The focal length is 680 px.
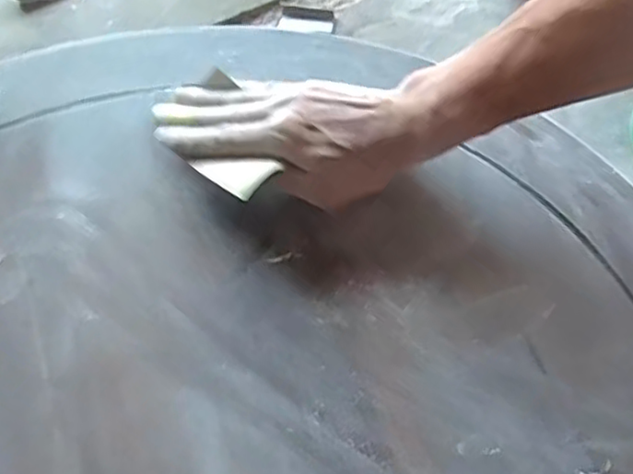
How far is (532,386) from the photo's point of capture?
0.421 m

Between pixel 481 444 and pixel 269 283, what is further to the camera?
pixel 269 283

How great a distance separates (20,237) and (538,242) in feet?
1.158

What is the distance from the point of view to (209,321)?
1.501 ft

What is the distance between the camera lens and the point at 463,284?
45.2 centimetres

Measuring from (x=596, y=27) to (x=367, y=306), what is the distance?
22.4 centimetres

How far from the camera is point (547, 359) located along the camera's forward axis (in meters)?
0.427

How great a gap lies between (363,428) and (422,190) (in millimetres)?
171

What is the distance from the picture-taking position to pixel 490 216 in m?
0.473

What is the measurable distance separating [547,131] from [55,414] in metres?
0.383

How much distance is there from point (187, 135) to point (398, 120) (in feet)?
0.474

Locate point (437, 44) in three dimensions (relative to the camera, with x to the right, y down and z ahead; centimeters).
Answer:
(15.3, -23.7, 82.4)

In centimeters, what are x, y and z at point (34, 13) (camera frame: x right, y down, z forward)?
(-33.6, -27.5, 90.6)

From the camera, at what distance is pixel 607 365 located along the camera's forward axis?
1.385ft

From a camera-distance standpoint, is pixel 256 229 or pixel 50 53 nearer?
pixel 256 229

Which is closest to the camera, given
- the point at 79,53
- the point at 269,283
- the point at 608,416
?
the point at 608,416

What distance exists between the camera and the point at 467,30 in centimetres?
81.7

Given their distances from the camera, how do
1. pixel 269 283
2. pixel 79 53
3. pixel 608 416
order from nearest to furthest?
pixel 608 416, pixel 269 283, pixel 79 53

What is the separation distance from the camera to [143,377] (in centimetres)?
44.5

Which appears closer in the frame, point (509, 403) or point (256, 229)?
point (509, 403)

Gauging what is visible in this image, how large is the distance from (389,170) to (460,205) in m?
0.064

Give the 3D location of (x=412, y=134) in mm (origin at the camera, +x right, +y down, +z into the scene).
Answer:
(64, -66, 435)

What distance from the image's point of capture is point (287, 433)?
0.424m
